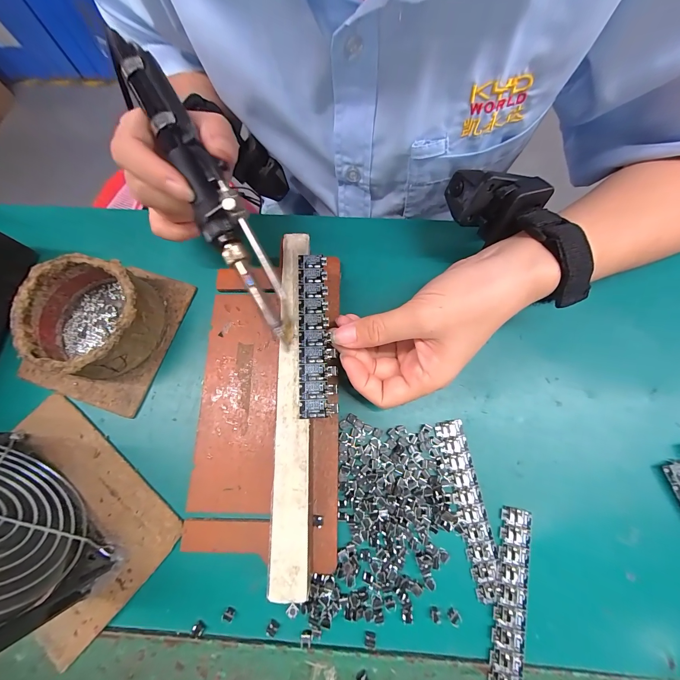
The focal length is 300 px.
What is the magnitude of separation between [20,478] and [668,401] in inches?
17.04

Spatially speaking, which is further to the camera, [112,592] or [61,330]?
[61,330]

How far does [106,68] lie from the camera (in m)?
1.25

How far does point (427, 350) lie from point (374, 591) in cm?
15.3

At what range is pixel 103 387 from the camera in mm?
224

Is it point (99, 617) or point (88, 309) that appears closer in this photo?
point (99, 617)

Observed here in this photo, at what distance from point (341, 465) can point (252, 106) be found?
0.27 m

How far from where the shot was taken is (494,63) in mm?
172

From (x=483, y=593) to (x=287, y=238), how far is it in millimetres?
264

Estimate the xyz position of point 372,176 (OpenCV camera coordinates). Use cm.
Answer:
(2.6, -13.3, 24.2)

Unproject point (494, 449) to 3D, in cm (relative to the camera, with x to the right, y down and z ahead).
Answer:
(10.9, 7.6, 20.9)

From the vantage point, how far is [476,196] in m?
0.19

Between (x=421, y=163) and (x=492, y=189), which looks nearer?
(x=492, y=189)

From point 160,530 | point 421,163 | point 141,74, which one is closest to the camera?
point 141,74

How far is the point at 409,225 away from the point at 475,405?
0.541ft

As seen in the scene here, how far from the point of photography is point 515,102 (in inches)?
7.40

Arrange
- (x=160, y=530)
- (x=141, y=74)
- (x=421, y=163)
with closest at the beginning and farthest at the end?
(x=141, y=74) → (x=160, y=530) → (x=421, y=163)

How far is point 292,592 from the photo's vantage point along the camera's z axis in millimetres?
156

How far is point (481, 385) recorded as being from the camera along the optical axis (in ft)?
0.72

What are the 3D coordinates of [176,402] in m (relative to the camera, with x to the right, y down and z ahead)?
(-0.122, 0.047, 0.222)

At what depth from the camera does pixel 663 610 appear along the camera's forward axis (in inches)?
7.12

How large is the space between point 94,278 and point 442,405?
0.29 meters

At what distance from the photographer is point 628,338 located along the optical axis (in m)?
0.23
